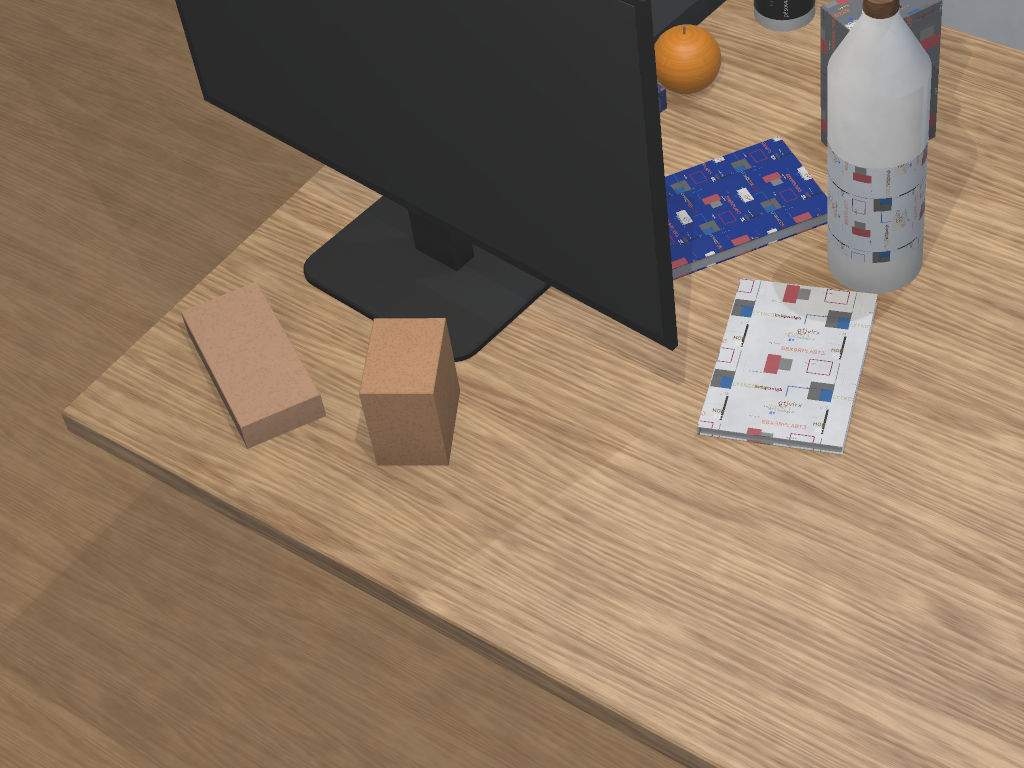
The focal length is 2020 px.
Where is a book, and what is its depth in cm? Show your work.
Location: (789, 366)
Endpoints: (720, 348), (858, 380)
Size in pixels = sqrt((858 - 720)^2 + (380 - 348)^2) = 142 px
Actual size: about 12.9 cm
Distance = focal length * actual size / size in pixels = 2020 * 12.9 / 142 = 183.5 cm
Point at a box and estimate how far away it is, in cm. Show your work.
Location: (410, 392)
Endpoints: (409, 318), (409, 465)
Size in pixels = 465 - 318 = 147 px
Actual size: about 13.0 cm
Distance = focal length * actual size / size in pixels = 2020 * 13.0 / 147 = 178.6 cm
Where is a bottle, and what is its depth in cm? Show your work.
Location: (877, 151)
Endpoints: (828, 147), (927, 147)
Size in pixels = 927 - 828 = 99 px
Actual size: about 8.5 cm
Distance = focal length * actual size / size in pixels = 2020 * 8.5 / 99 = 173.4 cm
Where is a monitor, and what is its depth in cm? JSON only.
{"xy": [464, 149], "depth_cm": 177.6}
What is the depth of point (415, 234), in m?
1.956
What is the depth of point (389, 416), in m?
1.751
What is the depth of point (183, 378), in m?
1.905
